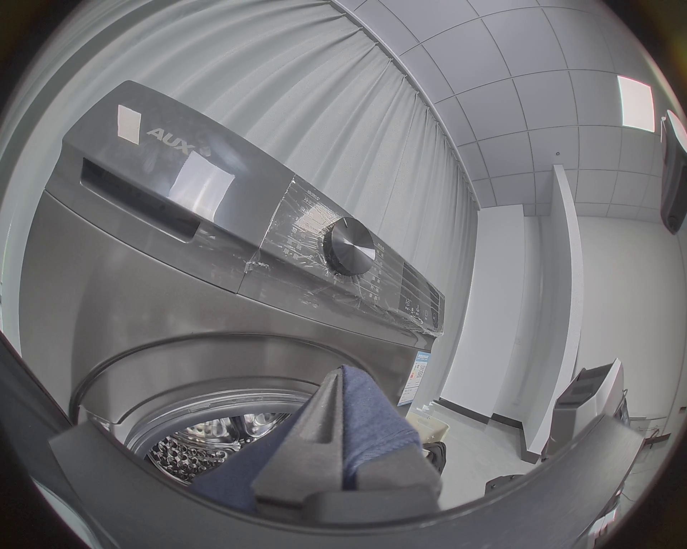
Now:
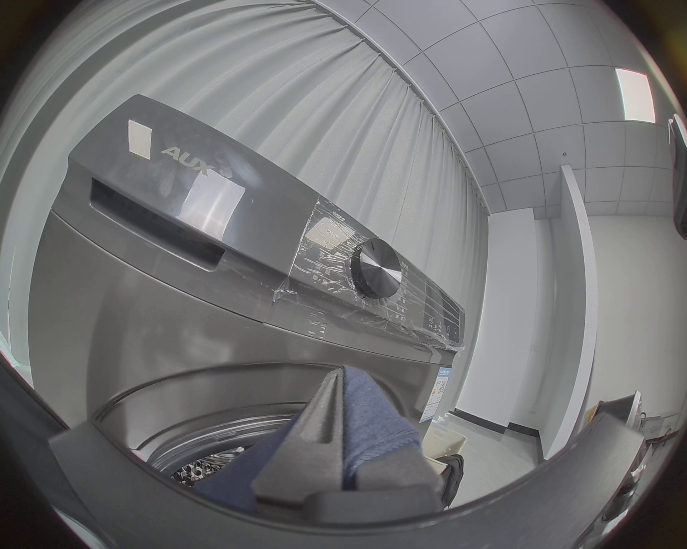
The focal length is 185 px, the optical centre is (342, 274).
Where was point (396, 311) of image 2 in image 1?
[370, 290]
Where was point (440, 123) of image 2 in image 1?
[434, 116]
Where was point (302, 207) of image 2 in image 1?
[276, 184]
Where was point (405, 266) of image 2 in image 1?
[381, 248]
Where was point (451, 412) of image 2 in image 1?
[436, 401]
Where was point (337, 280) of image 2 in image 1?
[308, 255]
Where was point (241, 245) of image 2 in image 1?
[216, 218]
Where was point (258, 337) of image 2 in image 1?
[230, 308]
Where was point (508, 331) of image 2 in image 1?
[493, 324]
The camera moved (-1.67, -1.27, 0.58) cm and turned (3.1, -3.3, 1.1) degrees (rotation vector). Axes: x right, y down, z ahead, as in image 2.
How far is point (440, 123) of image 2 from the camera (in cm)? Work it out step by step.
Same point in image 1: (434, 116)
Lens distortion: too large to triangulate
Estimated depth: about 146.5 cm
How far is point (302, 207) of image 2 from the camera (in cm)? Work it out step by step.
Same point in image 1: (276, 184)
Lens distortion: too large to triangulate
Estimated depth: about 15.1 cm
